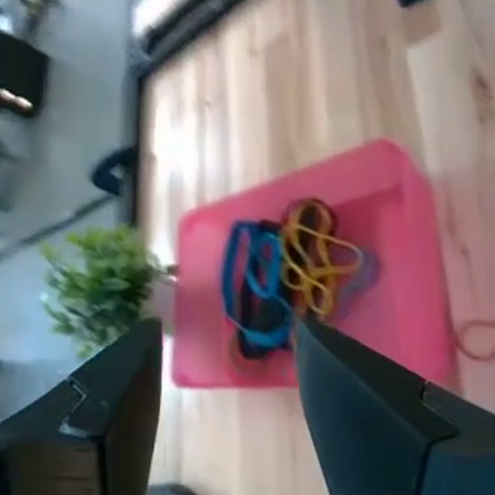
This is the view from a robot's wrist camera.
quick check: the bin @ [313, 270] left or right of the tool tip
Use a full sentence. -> Relative to the end effector, the bin @ [313, 270] falls on the right.
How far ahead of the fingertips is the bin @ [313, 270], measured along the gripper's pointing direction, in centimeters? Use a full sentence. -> The forward distance from the fingertips along the approach axis to the bin @ [313, 270] is 32.2 cm.
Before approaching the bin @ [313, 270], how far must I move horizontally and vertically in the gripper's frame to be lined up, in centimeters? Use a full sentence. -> To line the gripper up with the bin @ [313, 270] in its own frame, it should move 9.8 cm to the right and 10.8 cm down.
